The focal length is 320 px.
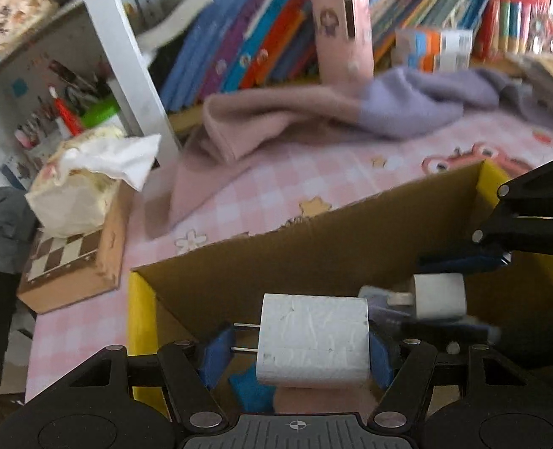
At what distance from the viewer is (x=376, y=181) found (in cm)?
33.9

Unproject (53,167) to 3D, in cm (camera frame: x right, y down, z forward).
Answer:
(-23.3, -6.5, 26.5)

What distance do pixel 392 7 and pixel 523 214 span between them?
46.8cm

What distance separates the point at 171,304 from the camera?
18.6cm

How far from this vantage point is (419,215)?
0.186m

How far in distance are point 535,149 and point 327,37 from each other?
1.111ft

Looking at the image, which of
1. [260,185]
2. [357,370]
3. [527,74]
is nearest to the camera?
[357,370]

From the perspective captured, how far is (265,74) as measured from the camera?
1.528ft

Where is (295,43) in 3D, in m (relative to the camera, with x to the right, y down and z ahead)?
(0.024, -0.283, 0.432)

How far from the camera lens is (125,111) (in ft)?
1.453

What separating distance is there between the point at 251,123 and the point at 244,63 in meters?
0.161

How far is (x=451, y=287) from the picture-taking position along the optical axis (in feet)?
0.461

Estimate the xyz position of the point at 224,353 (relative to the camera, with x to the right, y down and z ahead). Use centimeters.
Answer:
(-2.2, 5.2, 11.9)

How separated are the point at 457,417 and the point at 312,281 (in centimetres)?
15.7

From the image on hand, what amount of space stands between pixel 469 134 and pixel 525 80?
28.0 cm

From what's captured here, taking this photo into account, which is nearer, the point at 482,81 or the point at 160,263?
the point at 160,263

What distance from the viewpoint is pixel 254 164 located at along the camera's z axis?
0.400m

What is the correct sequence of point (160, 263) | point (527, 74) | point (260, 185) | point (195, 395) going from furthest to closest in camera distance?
point (527, 74), point (260, 185), point (160, 263), point (195, 395)

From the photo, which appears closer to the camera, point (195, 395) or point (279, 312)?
point (195, 395)

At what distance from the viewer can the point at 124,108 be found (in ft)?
1.446

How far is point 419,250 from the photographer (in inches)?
8.36

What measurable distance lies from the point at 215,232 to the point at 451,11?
554 millimetres

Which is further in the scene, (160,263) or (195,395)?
(160,263)
